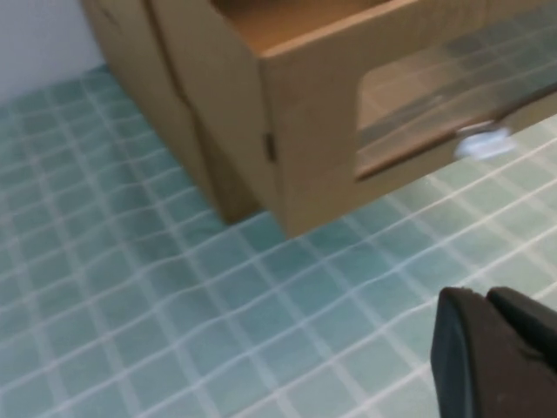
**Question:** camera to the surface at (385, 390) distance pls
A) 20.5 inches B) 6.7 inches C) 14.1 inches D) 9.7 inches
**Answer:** C) 14.1 inches

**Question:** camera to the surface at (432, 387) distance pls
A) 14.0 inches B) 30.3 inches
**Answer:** A) 14.0 inches

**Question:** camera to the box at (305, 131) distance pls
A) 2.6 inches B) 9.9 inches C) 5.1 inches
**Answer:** B) 9.9 inches

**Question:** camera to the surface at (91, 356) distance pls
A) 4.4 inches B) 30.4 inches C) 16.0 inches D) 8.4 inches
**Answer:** C) 16.0 inches

